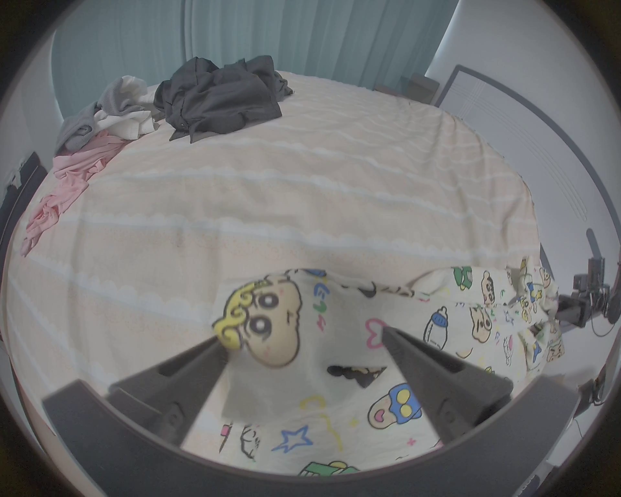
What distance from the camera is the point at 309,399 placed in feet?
0.20

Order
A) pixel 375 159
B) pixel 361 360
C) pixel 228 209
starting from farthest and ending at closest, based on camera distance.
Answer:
pixel 375 159 > pixel 228 209 > pixel 361 360

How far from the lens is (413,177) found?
0.25m

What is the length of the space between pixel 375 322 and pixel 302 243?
0.286ft

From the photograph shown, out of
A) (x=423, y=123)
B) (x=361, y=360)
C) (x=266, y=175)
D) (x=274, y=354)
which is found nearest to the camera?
(x=274, y=354)

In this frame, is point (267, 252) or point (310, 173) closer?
point (267, 252)

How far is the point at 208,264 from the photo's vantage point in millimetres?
124

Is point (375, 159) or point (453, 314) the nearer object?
point (453, 314)

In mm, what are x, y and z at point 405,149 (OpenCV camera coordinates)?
(209, -217, 303)

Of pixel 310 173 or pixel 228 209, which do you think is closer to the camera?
pixel 228 209

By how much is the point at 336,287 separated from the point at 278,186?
13.0 centimetres

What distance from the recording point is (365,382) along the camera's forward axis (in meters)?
0.09

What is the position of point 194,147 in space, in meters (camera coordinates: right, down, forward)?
(-0.175, -0.153, 0.198)

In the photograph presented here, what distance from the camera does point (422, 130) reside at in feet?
1.38

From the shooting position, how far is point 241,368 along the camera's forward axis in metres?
0.06

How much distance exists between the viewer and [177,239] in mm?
128

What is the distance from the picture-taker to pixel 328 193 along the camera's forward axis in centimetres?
18.6

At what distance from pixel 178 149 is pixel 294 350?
30.4 cm

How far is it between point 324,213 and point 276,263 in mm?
72

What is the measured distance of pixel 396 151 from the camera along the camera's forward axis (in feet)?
0.93

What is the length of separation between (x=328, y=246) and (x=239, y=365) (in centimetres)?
11.5

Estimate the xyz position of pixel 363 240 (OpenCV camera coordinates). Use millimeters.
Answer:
(53, -8, 162)

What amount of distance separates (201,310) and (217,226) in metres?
0.07
